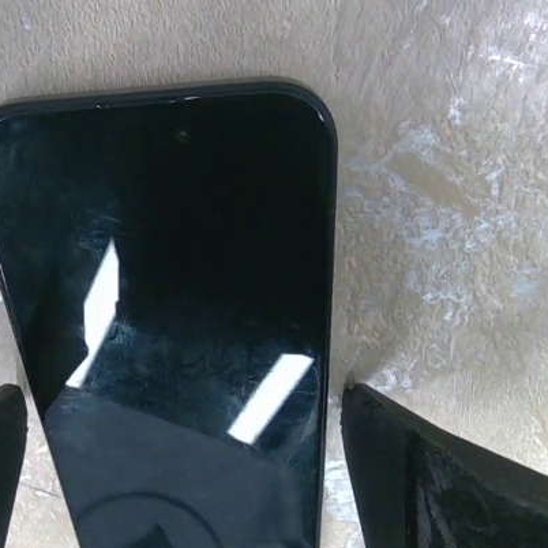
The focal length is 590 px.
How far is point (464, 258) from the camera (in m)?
0.131
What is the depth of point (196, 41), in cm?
11.0
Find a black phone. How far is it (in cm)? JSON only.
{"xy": [157, 191], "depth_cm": 11.9}
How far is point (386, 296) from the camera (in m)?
0.136
